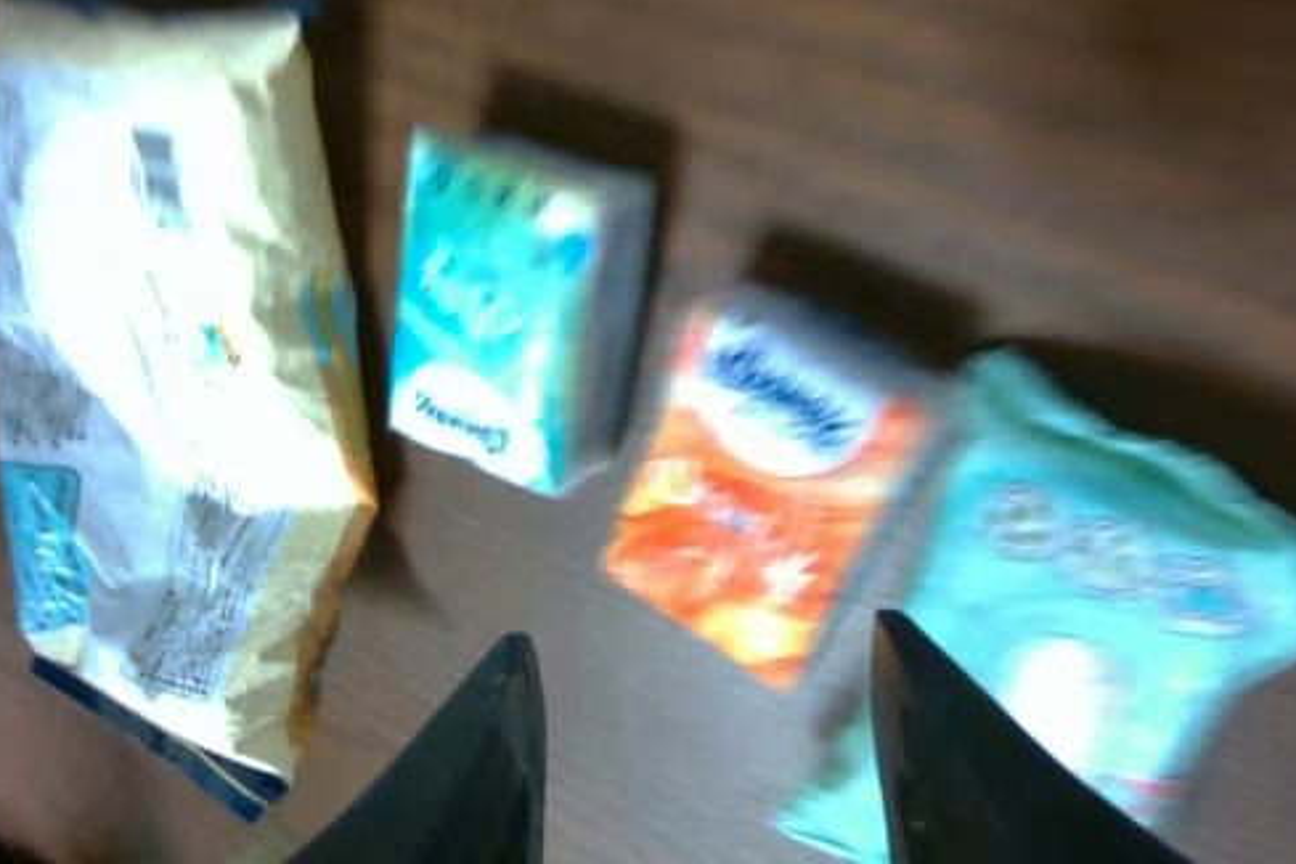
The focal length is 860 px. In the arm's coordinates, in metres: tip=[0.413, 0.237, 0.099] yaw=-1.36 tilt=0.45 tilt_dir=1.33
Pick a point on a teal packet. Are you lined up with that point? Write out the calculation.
Teal packet: at (523, 218)
Going straight down, the gripper lands at: (847, 483)
Error right in the picture ≈ -0.070 m
Error up in the picture ≈ 0.048 m
Picture right, in the arm's axes = (cos(yaw), sin(yaw)) = (cos(-1.36), sin(-1.36)) = (0.209, -0.978)
Picture up, in the arm's axes = (-sin(yaw), cos(yaw)) = (0.978, 0.209)
Move = error right × picture right + error up × picture up = -0.070 × (0.209, -0.978) + 0.048 × (0.978, 0.209) = (0.032, 0.078) m
New position = tip + move = (0.413, 0.237) + (0.032, 0.078) = (0.445, 0.315) m
Distance to move = √(0.032² + 0.078²) = 0.084 m
Lined up (within 0.02 m)? 0.084 ≥ 0.02, so no
